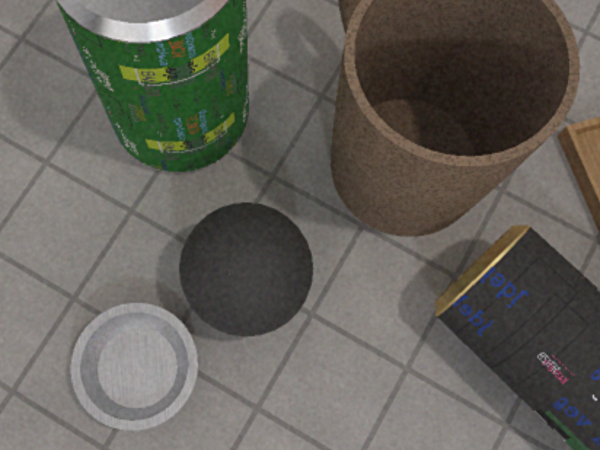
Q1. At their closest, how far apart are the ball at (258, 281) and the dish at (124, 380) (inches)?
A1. around 0.4 inches

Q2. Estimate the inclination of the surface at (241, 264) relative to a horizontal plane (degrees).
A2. around 10 deg

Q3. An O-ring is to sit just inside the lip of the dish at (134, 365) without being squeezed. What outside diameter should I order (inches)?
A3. around 1.8 inches

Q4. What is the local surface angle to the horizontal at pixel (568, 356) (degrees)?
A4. around 23 deg

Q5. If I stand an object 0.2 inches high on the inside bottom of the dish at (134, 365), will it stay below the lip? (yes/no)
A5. yes

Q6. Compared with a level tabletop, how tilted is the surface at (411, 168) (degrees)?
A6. around 88 deg

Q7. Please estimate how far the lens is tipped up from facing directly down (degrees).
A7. around 18 deg

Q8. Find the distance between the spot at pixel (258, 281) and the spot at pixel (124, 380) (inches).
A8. around 3.3 inches

